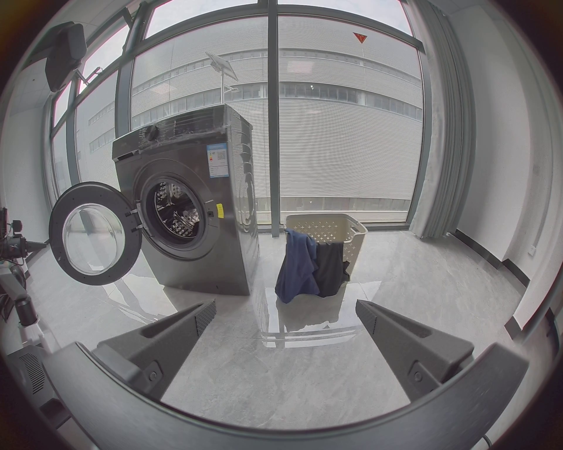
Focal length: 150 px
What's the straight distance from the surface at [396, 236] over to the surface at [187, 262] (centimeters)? Approximately 168.5cm.
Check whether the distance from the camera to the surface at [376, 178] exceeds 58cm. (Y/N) Y.
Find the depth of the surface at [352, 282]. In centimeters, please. Approximately 80.5cm.
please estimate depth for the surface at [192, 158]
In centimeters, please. Approximately 44.3cm.
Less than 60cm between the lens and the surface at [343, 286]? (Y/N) N.
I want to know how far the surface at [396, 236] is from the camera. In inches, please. Approximately 49.5in.
